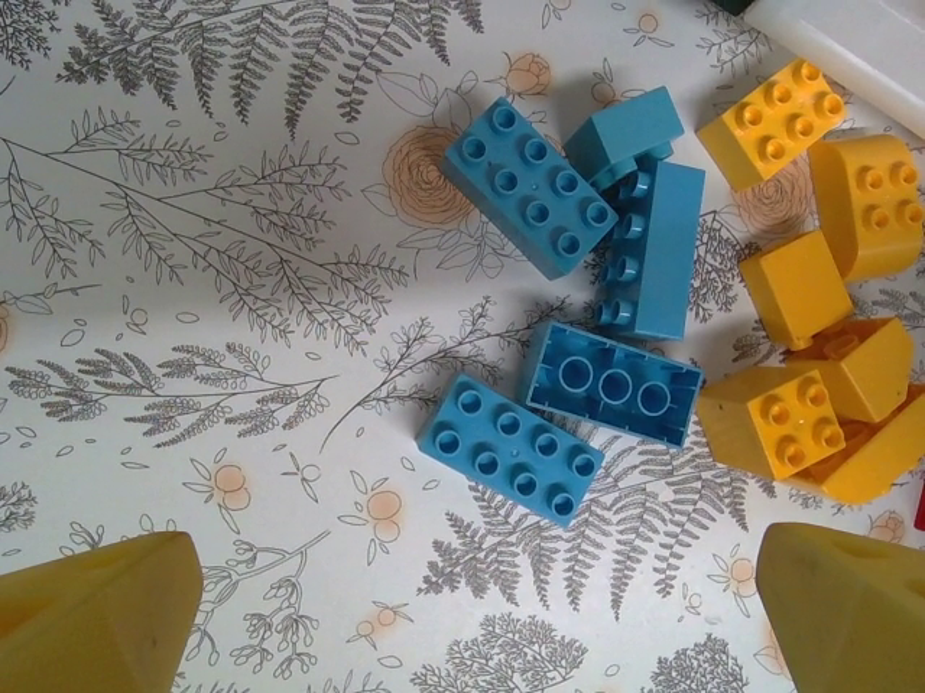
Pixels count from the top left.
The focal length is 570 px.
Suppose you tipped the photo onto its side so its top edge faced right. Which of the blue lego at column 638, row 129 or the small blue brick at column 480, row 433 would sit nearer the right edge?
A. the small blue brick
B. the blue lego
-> B
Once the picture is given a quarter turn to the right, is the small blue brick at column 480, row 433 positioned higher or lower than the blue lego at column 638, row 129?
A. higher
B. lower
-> A
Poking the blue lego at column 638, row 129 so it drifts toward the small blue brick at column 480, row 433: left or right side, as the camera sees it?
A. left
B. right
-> B
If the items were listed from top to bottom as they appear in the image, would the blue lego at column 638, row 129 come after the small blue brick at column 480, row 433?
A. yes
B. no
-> B
